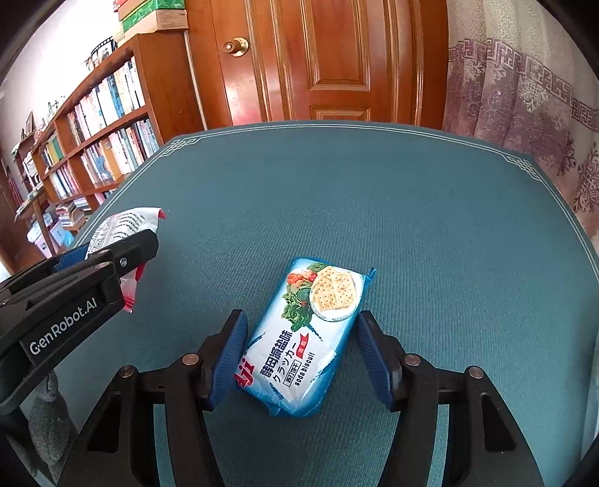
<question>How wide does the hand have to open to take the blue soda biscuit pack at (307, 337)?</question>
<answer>I'd say 4.1 centimetres.</answer>
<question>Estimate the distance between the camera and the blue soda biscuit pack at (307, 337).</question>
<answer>10.1 centimetres.</answer>
